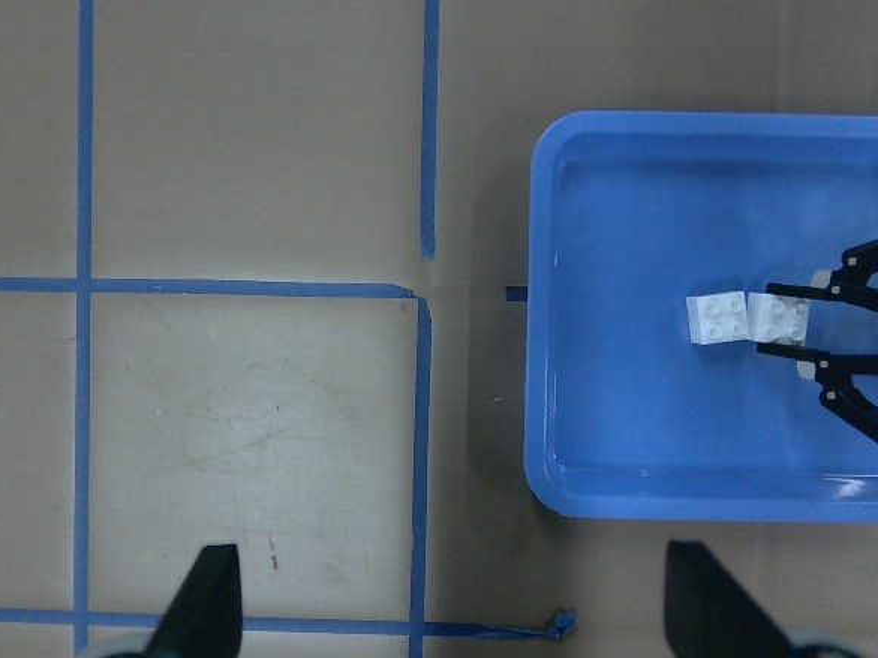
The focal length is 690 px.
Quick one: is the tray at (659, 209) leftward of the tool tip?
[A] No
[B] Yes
A
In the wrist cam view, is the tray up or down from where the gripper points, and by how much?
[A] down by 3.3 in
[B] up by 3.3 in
B
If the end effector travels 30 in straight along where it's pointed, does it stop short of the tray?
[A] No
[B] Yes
A
